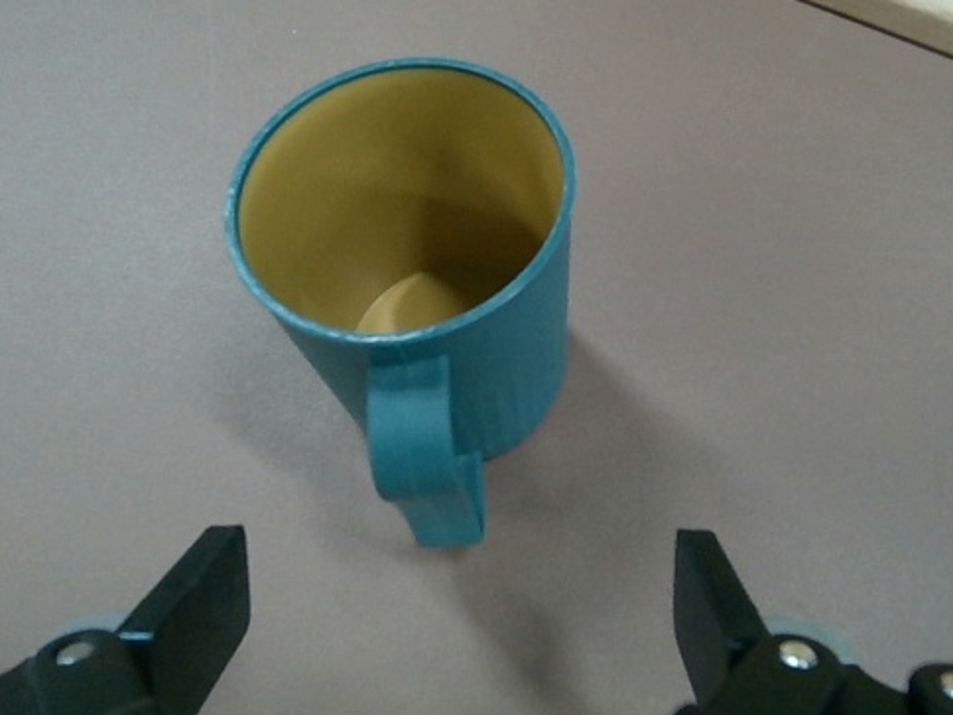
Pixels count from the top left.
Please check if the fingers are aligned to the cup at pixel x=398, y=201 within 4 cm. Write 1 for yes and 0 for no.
0
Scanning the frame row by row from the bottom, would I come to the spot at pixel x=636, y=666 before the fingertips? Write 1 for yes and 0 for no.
1.
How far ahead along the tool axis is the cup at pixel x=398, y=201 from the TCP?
8.7 cm.
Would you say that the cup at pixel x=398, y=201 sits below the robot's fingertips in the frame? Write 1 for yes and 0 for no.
0.
